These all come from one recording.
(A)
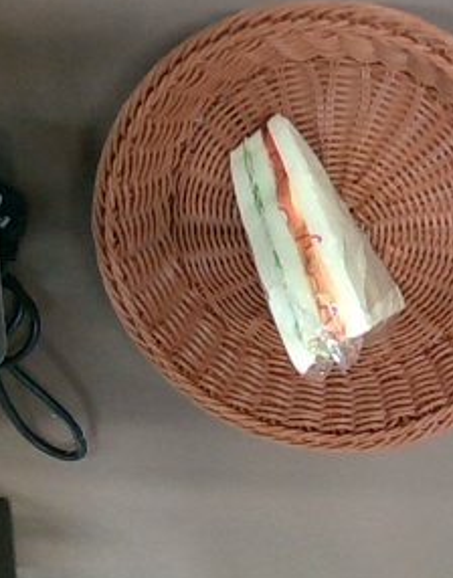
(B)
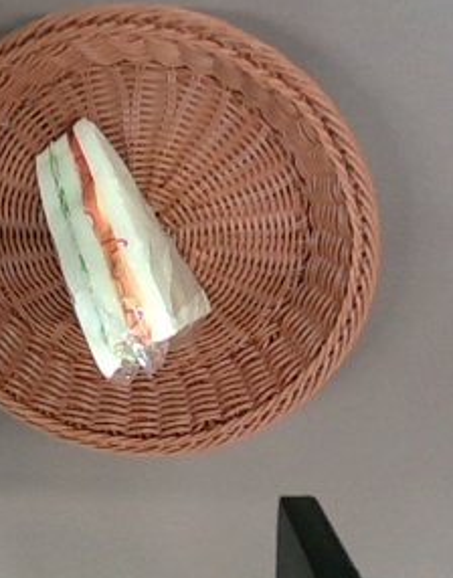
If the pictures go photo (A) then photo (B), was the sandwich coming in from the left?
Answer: no
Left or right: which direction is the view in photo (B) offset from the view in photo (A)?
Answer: right
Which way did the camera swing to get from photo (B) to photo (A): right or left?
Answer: left
